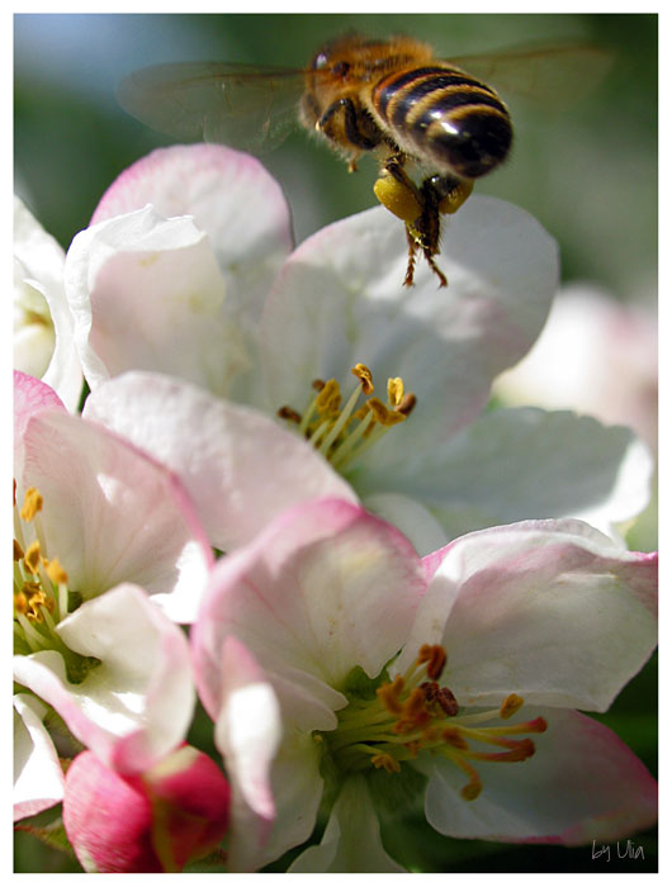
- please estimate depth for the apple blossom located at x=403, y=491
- about 94 millimeters
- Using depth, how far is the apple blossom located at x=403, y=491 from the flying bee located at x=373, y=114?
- about 20 millimeters
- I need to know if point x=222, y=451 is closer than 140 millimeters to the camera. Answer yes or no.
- yes
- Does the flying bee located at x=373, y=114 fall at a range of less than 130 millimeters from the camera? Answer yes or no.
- yes
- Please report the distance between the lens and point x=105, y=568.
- about 79 millimeters
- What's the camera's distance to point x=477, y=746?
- about 80 millimeters
